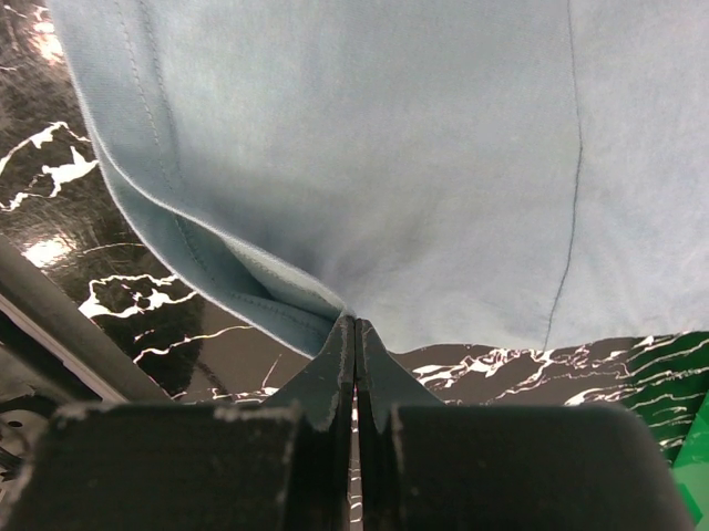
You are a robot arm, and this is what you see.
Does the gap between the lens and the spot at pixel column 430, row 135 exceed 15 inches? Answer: no
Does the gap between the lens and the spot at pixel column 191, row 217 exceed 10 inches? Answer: no
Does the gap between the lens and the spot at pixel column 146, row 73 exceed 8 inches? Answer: no
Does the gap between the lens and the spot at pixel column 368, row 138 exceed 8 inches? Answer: no
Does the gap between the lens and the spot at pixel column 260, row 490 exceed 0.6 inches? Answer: yes
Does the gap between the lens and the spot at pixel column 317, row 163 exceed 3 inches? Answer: yes
